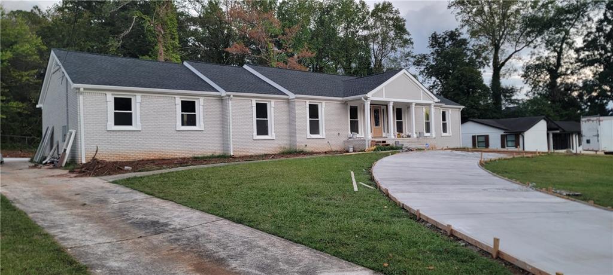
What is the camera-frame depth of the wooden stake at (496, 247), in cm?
448.0
